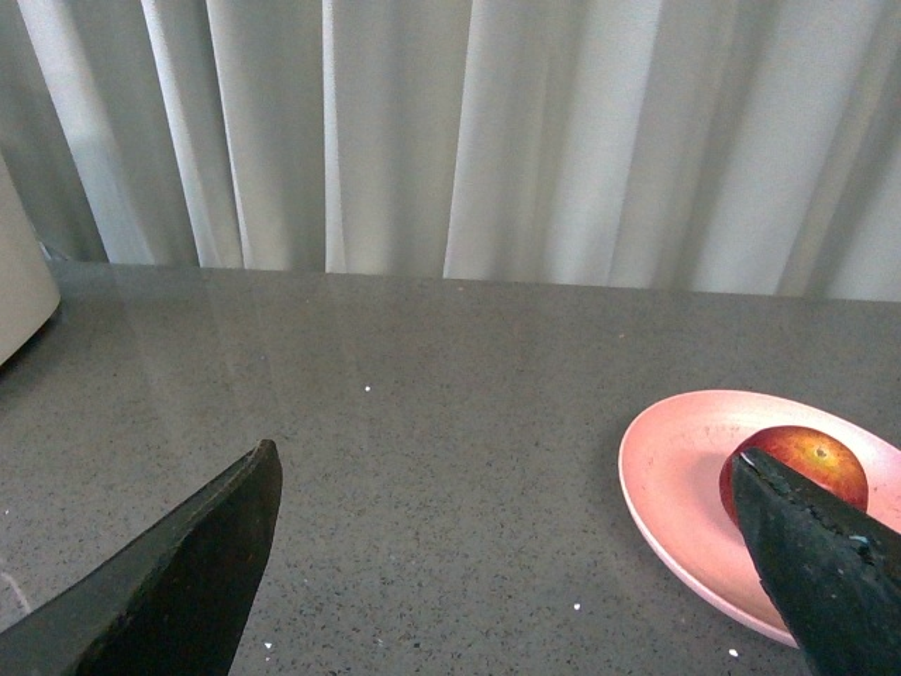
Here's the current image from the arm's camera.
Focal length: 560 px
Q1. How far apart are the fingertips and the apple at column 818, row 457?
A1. Approx. 0.327 m

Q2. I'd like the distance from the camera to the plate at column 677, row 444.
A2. Approx. 0.453 m

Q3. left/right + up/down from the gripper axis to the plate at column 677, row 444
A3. 0.176 m to the right, then 0.226 m down

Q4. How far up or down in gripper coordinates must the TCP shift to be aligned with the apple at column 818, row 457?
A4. 0.160 m down

